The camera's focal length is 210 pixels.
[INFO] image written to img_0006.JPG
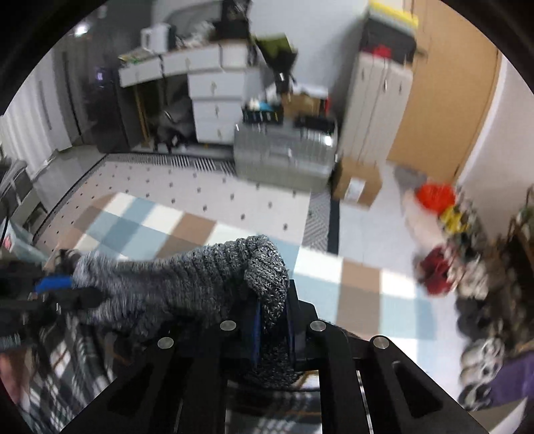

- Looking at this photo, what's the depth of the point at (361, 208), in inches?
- 39.6 inches.
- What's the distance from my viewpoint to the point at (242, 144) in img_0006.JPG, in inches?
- 36.5 inches.
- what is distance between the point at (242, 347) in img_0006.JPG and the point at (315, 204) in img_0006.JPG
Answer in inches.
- 38.6 inches.
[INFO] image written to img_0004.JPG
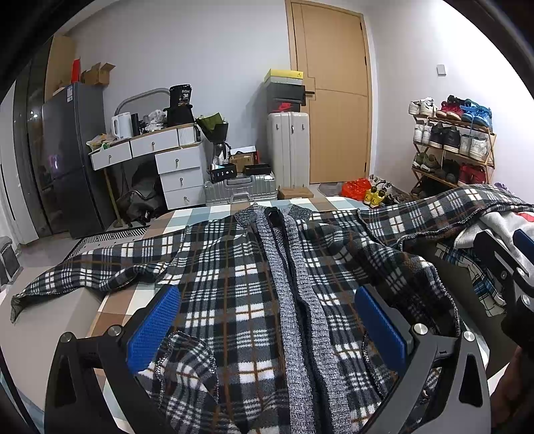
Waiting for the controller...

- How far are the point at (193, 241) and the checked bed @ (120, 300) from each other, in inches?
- 8.3 inches.
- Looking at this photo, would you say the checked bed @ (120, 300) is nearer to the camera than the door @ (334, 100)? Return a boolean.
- True
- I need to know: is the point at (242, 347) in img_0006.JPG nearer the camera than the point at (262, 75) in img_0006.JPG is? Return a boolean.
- True
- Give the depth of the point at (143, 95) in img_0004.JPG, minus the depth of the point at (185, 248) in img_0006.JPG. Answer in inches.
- 41.1 inches.
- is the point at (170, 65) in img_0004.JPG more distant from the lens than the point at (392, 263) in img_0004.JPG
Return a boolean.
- True
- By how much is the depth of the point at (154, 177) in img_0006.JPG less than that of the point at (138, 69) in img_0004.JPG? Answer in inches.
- 6.5 inches.
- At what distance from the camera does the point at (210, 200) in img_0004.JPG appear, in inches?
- 50.2 inches.
